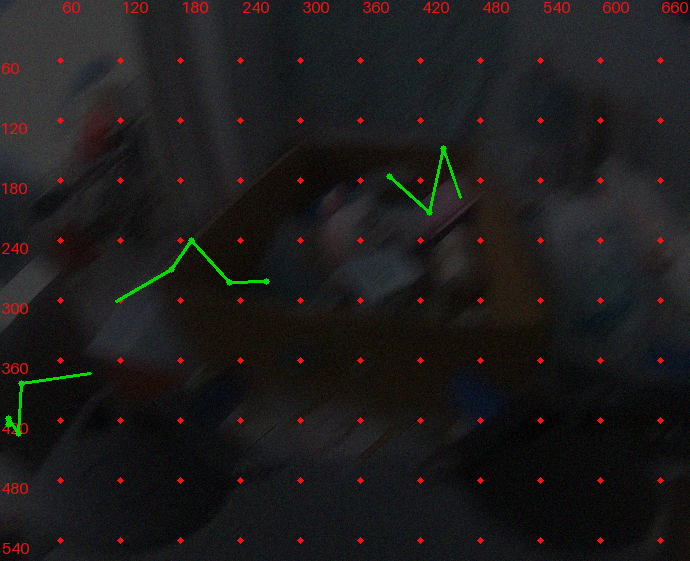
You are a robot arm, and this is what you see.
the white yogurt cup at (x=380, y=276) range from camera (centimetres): 29.5
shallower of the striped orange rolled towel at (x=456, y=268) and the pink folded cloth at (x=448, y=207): striped orange rolled towel
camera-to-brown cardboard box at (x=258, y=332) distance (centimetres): 22.4
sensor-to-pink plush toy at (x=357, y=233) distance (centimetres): 32.4
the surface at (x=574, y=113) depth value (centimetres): 129.1
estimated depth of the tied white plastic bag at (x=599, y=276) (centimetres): 25.6
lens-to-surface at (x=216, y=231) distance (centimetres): 28.3
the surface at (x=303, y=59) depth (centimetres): 149.5
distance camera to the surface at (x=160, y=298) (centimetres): 22.6
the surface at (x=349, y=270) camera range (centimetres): 30.7
